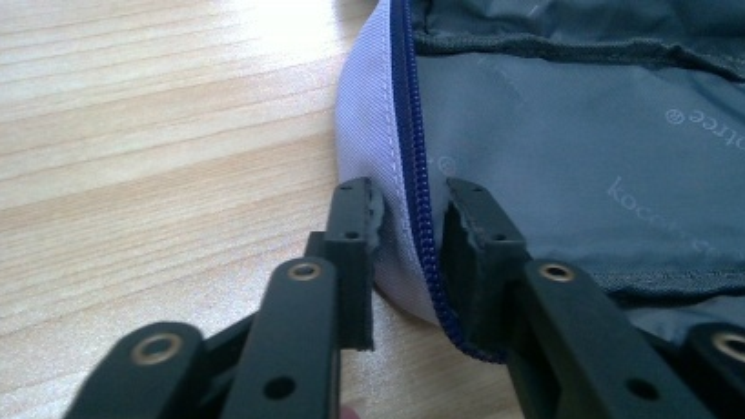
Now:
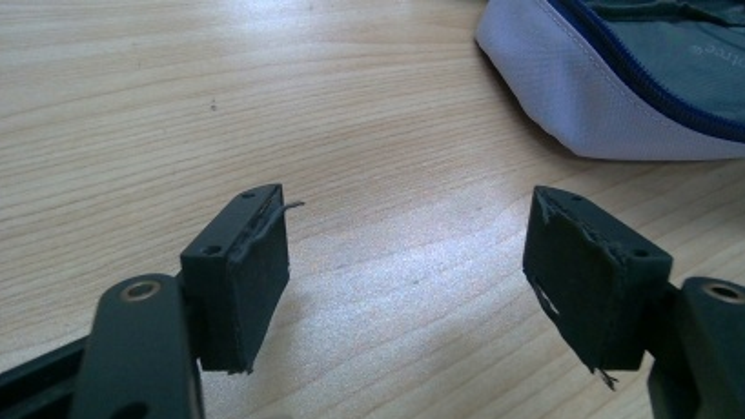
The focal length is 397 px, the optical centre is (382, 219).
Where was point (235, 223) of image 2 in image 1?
on the gripper
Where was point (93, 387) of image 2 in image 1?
on the gripper
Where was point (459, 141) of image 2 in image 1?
out of view
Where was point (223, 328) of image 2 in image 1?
on the gripper
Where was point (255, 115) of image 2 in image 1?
out of view
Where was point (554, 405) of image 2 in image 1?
out of view
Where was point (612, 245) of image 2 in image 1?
on the gripper
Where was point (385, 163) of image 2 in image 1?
out of view
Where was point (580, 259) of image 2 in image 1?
on the gripper
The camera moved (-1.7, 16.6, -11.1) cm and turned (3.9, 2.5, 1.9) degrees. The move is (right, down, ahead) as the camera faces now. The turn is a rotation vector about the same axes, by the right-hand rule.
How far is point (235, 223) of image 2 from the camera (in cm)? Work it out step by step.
In image 1: it moves with the camera, so can't triangulate
Estimated depth ~ 7.7 cm
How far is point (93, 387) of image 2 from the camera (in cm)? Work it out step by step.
In image 1: it moves with the camera, so can't triangulate
Estimated depth ~ 4.8 cm
